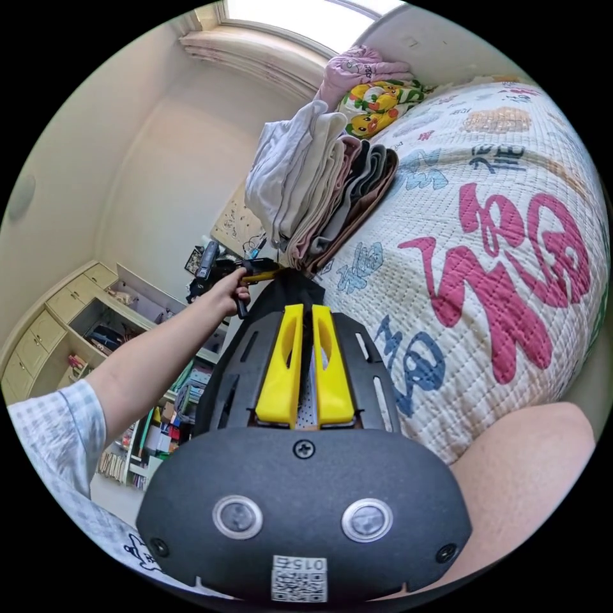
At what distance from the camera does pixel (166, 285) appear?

Looks like 3.51 meters.

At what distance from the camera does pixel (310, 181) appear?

Looks like 0.45 meters.

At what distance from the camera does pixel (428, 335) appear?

Looks like 0.20 meters.

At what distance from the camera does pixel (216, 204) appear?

Looks like 2.89 meters.

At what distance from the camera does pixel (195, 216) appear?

Looks like 2.91 meters.

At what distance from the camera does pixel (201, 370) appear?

Looks like 3.61 meters.

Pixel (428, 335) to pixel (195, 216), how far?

It's about 4.13 meters.

